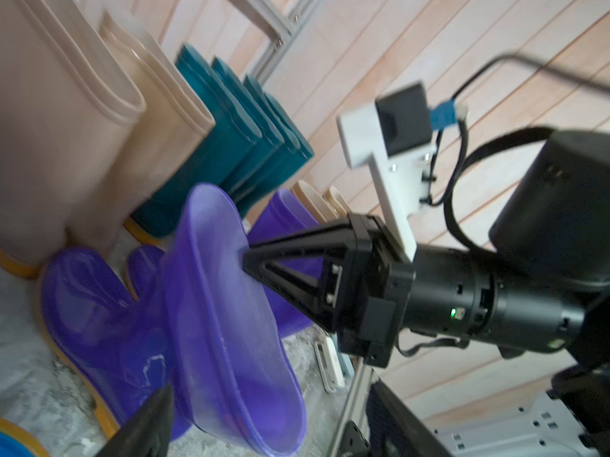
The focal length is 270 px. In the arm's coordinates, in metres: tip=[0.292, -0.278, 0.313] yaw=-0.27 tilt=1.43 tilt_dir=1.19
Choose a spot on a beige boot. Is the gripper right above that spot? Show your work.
Beige boot: at (60, 105)
Where the gripper would land: below the image
Error right in the image ≈ -0.157 m
Error up in the image ≈ 0.180 m
Image right, in the arm's axes = (cos(yaw), sin(yaw)) = (cos(-0.27), sin(-0.27)) = (0.964, -0.267)
Image up, in the arm's axes = (-sin(yaw), cos(yaw)) = (0.267, 0.964)
Move = error right * image right + error up * image up = -0.157 * (0.964, -0.267) + 0.180 * (0.267, 0.964) = (-0.103, 0.215) m
Goal = tip + move = (0.292, -0.278) + (-0.103, 0.215) = (0.189, -0.063) m
Distance to move = sqrt((-0.103)^2 + 0.215^2) = 0.238 m
Lined up (within 0.02 m)? 0.238 >= 0.02, so no
